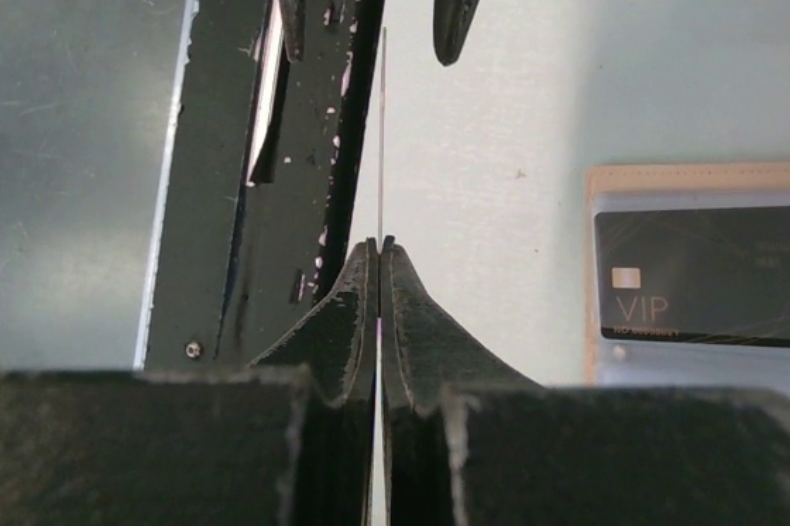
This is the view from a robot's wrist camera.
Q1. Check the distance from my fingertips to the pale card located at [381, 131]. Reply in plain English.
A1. The distance separating the pale card located at [381, 131] from the fingertips is 18.1 centimeters.

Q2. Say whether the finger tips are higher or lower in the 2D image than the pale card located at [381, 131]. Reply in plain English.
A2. In the 2D image, the finger tips appear lower than the pale card located at [381, 131].

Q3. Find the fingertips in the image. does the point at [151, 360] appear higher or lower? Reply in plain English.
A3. In the image, the point at [151, 360] appears lower than the fingertips.

